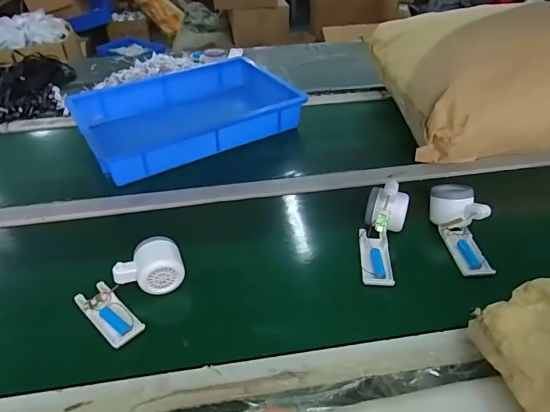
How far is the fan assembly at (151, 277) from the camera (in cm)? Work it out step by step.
Opposite edges: (91, 323), (180, 252)
True size ≈ 14.2 cm
Apparent size = √((180 - 91)² + (323 - 252)²) = 114 px
Focal length ≈ 410 px
Distance = focal length × true size / apparent size = 410 × 14.2 / 114 = 51.1 cm
